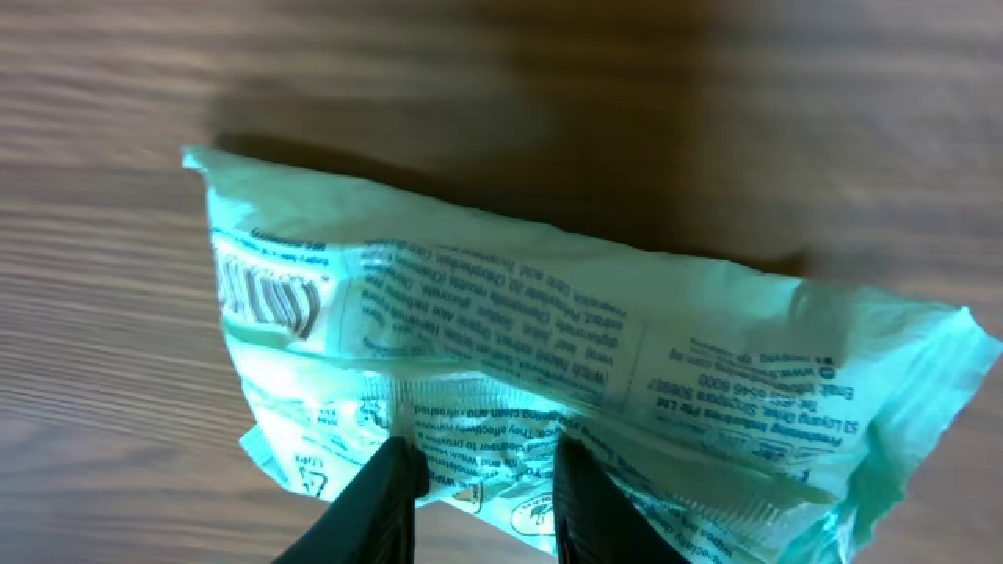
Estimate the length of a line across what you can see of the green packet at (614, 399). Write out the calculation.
True size ≈ 12.8 cm
Edge pixels: (223, 316), (918, 464)
Apparent size = √((918 - 223)² + (464 - 316)²) = 711 px
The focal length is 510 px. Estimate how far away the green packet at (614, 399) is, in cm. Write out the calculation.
Depth = focal length × true size / apparent size = 510 × 12.8 / 711 = 9.2 cm
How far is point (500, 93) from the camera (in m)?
0.09
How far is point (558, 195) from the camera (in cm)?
9.1
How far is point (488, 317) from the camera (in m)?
0.09
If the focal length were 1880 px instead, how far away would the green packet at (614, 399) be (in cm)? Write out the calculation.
Depth = focal length × true size / apparent size = 1880 × 12.8 / 711 = 33.8 cm
